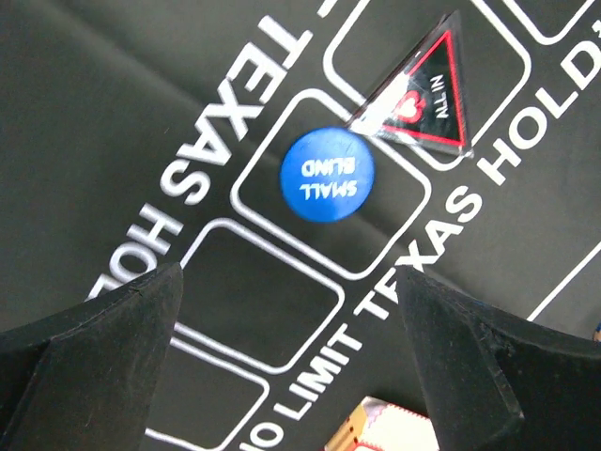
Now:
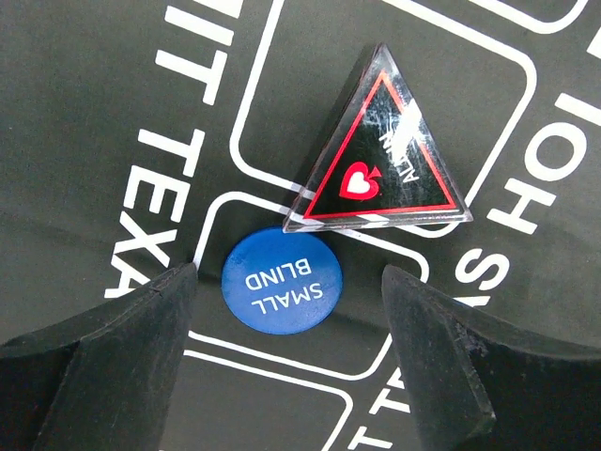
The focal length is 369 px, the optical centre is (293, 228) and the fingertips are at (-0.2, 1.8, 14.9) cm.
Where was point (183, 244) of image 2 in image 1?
[262, 122]
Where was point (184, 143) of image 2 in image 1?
[293, 38]
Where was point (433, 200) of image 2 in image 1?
[453, 135]
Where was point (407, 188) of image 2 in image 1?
[438, 121]
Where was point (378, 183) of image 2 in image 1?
[422, 112]
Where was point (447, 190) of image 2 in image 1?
[462, 131]
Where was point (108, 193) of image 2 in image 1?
[218, 60]
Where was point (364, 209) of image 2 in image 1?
[407, 129]
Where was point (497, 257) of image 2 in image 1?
[475, 197]
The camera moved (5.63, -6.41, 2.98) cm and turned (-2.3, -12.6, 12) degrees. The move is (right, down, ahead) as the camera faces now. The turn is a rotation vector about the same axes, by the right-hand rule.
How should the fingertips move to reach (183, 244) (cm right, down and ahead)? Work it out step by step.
In image 1: (262, 122)
Lens distortion: small
Corrected for the turn = (262, 122) rotated by (2.3, 12.6, -12) degrees = (320, 106)
Parallax in y = 106 − 244 = -138 px
Pixels from centre = 106 − 228 = -122 px
Depth = (focal length × move down − pixels from centre × move ahead) ÷ parallax = (369 × (-6.41) − (-122) × 2.98) ÷ (-138) = (-2365.29 − (-363.56)) ÷ (-138) = -2001.73 ÷ (-138) = 14.5 cm
Right of the camera = (x − centre x) × depth ÷ focal length = (183 − 293) × 14.5 ÷ 369 = -4.3 cm
Down from the camera = (y − centre y) × depth ÷ focal length = (244 − 228) × 14.5 ÷ 369 = 0.6 cm
From the fingertips = (right, down, depth) − fingertips = (-4.3, 0.6, 14.5) − (-0.2, 1.8, 14.9) = (-4.1, -1.2, -0.4) cm
Between the fingers? maybe
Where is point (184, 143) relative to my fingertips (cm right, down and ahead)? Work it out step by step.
In image 1: (293, 38)
Lens distortion: small
Corrected for the turn = (293, 38) rotated by (2.3, 12.6, -12) degrees = (333, 12)
Parallax in x = 333 − 184 = 149 px
Pixels from centre = 333 − 293 = 40 px
Depth = (focal length × move right − pixels from centre × move ahead) ÷ parallax = (369 × 5.63 − 40 × 2.98) ÷ 149 = (2077.47 − 119.2) ÷ 149 = 1958.27 ÷ 149 = 13.1 cm
Right of the camera = (x − centre x) × depth ÷ focal length = (184 − 293) × 13.1 ÷ 369 = -3.9 cm
Down from the camera = (y − centre y) × depth ÷ focal length = (143 − 228) × 13.1 ÷ 369 = -3.0 cm
From the fingertips = (right, down, depth) − fingertips = (-3.9, -3.0, 13.1) − (-0.2, 1.8, 14.9) = (-3.7, -4.8, -1.8) cm
Between the fingers? no
